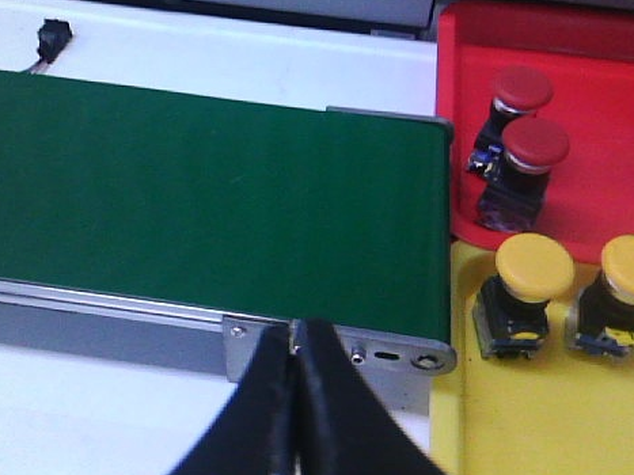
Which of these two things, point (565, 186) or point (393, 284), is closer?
point (393, 284)

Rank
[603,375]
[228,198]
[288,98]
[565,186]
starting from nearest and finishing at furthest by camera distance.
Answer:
[228,198] < [603,375] < [565,186] < [288,98]

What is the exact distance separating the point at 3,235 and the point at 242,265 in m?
0.126

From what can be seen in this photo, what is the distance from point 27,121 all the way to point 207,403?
197 millimetres

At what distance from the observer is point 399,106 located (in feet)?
1.709

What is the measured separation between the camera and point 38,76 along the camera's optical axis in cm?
41.6

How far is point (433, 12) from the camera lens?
0.559 m

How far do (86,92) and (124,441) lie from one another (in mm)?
209

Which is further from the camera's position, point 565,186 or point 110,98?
point 565,186

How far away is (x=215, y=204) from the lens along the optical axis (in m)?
0.365

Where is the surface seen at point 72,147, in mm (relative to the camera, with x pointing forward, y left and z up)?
(384, 142, 53)

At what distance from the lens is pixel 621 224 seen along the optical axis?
0.459 metres

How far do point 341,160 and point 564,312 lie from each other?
6.53 inches

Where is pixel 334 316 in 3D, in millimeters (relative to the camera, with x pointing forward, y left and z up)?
(329, -8, -38)

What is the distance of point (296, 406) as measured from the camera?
3.55 inches

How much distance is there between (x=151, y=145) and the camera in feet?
1.272

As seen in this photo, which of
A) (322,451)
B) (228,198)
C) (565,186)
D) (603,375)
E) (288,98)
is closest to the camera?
(322,451)

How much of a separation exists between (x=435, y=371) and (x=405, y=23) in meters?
0.344

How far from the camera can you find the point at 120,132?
0.393m

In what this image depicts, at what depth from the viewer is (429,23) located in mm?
570

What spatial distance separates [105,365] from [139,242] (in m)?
0.082

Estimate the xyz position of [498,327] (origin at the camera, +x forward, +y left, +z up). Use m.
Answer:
(0.374, -0.099, -0.049)

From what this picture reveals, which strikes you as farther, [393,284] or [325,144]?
[325,144]
